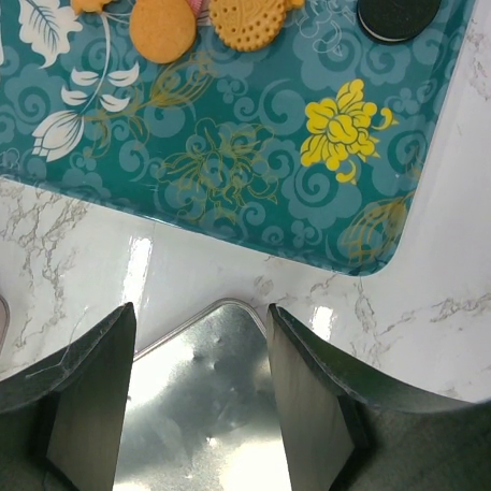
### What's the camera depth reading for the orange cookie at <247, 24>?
25.6 centimetres

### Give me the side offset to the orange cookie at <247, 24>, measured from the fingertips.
right by 3.0 centimetres

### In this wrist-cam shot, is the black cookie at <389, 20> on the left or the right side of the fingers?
right

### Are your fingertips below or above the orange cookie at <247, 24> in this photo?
below

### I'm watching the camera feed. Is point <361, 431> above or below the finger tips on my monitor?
below

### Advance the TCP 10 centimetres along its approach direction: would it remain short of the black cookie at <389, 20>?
yes

